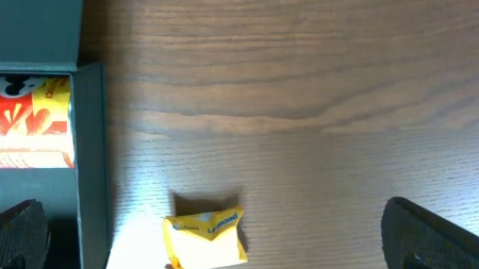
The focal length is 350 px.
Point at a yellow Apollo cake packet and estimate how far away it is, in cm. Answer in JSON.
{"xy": [203, 245], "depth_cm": 29.5}
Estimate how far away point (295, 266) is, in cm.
34.3
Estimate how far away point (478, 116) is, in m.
0.329
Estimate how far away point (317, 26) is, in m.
0.299
